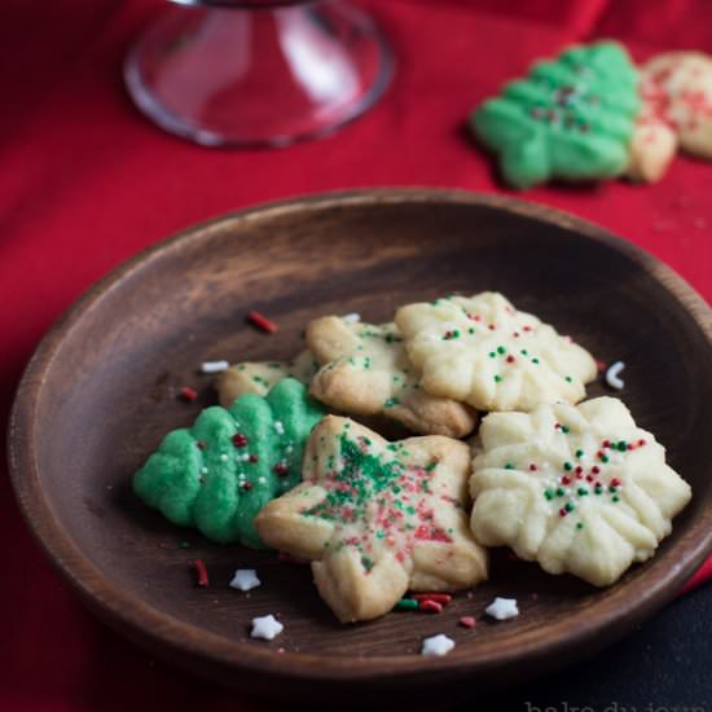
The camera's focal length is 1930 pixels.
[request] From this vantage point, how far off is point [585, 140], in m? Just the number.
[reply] 0.482
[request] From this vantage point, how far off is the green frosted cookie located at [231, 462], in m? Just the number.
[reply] 0.374
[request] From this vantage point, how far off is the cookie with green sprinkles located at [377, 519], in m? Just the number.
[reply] 0.356
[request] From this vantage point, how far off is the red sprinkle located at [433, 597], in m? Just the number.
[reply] 0.356
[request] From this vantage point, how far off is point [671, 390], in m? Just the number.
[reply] 0.396
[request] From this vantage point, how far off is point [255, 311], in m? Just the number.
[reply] 0.427
